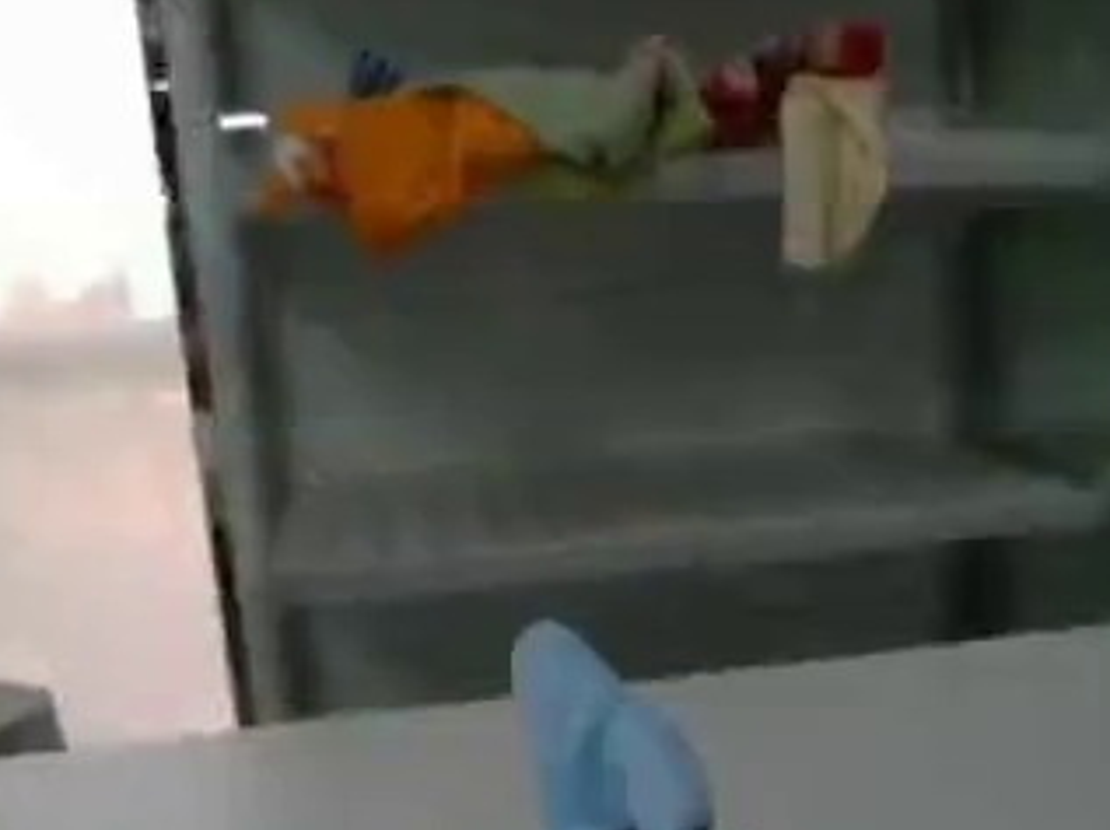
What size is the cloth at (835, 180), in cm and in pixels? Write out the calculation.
True size ~ 17.1 cm
Edges: (835, 78), (835, 264)
Size in the image = 264 - 78 = 186 px
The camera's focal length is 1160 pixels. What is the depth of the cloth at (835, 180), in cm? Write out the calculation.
Depth = focal length * true size / size in the image = 1160 * 17.1 / 186 = 106.6 cm
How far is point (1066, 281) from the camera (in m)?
1.507
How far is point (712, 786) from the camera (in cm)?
50.0
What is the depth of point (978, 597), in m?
1.600
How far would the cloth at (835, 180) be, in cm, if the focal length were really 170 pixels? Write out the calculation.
Depth = focal length * true size / size in the image = 170 * 17.1 / 186 = 15.6 cm
